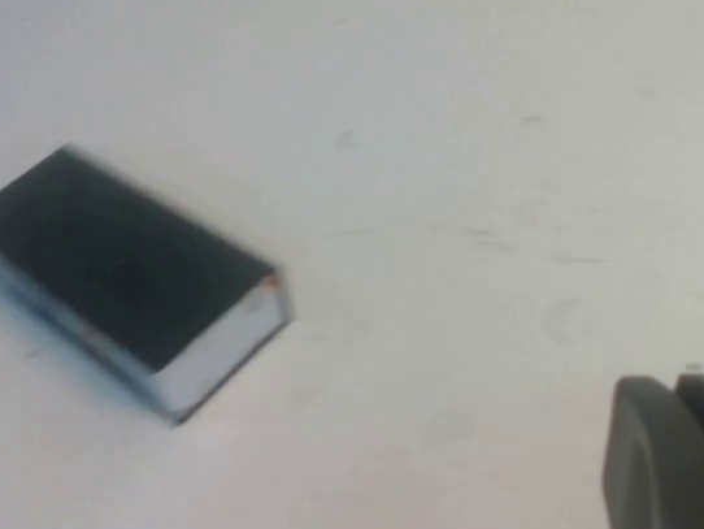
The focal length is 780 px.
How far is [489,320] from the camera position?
0.352 meters

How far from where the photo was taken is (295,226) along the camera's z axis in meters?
0.412

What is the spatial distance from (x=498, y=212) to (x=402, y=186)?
0.054m

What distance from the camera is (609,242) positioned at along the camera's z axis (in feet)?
1.240

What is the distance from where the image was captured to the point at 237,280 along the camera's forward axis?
1.119ft

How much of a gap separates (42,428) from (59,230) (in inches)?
3.79

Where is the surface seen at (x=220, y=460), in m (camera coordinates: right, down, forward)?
(-0.054, 0.080, 0.319)

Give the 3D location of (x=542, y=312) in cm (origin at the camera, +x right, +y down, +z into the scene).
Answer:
(8.6, 2.2, 35.3)

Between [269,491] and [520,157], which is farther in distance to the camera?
[520,157]

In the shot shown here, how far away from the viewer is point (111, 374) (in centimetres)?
36.0

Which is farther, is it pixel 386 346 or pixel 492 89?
pixel 492 89

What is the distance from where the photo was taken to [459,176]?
1.382 ft

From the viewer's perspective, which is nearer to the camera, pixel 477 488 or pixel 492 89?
pixel 477 488

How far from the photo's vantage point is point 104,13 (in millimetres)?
603

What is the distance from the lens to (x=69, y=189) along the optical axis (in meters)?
0.401

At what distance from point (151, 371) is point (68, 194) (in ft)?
0.431

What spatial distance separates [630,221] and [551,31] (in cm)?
17.1

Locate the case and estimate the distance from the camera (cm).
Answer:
(121, 280), 35.2 cm
